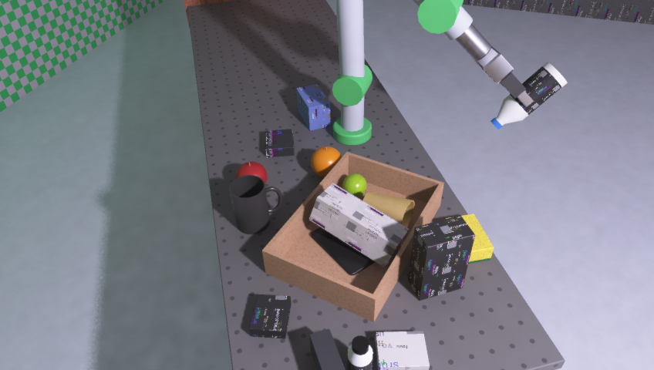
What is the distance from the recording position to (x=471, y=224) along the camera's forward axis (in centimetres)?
115.2

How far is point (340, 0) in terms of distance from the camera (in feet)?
3.97

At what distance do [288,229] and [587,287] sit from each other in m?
1.46

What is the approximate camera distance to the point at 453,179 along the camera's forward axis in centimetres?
251.9

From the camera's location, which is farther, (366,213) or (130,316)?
(130,316)

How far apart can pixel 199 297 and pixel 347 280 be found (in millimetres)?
1107

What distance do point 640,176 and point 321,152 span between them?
1.95 m

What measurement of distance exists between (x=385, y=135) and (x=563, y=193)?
1346 mm

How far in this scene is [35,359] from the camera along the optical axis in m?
1.83

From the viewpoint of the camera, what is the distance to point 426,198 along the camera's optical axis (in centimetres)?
125.6

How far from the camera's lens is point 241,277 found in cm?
110.6

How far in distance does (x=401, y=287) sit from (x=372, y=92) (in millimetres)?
786

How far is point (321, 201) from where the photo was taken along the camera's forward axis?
110.1 centimetres

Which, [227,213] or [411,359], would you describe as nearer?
[411,359]

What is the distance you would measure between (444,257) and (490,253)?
187mm

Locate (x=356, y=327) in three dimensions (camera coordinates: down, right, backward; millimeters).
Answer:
(281, 59, -1007)

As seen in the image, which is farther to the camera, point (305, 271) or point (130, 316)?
point (130, 316)

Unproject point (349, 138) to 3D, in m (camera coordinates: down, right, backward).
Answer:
(-0.131, 0.064, -1.433)

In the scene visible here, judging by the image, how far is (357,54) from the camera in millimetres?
1294

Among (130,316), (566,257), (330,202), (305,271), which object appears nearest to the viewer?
(305,271)

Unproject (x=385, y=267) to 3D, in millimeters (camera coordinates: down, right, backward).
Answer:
(181, 129, -1113)

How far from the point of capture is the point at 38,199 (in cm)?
248.3

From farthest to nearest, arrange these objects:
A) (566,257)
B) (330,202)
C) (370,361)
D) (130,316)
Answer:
(566,257) > (130,316) > (330,202) > (370,361)
